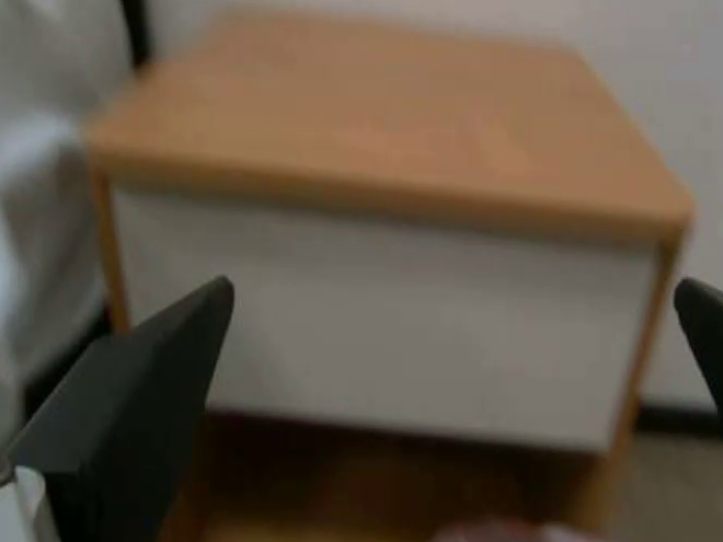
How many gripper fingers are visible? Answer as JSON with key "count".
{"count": 2}
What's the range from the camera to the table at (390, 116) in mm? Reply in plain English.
In this image, the depth of the table at (390, 116) is roughly 381 millimetres.
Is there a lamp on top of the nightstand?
No, there is no lamp on it.
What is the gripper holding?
The gripper isn't holding anything.
